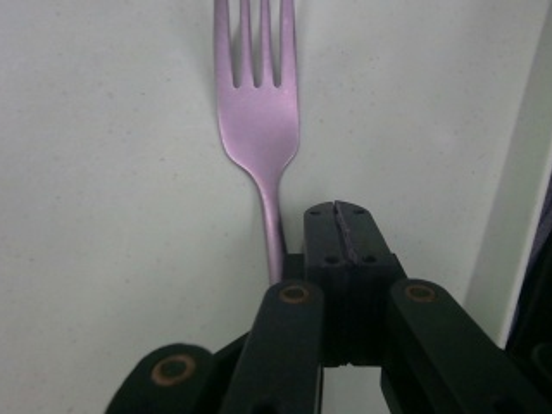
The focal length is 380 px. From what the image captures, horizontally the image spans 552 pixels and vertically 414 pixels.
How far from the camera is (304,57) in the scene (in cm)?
11.8

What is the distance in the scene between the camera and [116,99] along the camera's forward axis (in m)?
0.11

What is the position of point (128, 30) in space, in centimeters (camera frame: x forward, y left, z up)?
(11.0, 4.2, 5.1)

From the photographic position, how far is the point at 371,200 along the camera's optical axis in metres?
0.12

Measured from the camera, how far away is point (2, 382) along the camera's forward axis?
0.10 meters

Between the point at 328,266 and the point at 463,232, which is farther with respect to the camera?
the point at 463,232

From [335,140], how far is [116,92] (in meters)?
0.07

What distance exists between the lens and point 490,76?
12.8cm

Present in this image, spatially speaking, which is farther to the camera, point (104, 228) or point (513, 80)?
point (513, 80)

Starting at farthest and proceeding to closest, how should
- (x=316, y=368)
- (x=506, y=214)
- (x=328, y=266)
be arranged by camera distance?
(x=506, y=214) → (x=328, y=266) → (x=316, y=368)

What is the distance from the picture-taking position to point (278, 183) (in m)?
0.11

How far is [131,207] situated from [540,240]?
6.91 inches

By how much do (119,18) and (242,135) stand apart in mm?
48

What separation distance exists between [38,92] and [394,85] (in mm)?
104

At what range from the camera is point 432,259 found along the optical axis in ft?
0.39

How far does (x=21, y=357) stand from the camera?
9.7cm

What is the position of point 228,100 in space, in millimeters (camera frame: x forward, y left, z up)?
(111, 14, 31)

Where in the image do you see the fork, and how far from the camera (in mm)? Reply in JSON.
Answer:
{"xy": [257, 121], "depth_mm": 112}
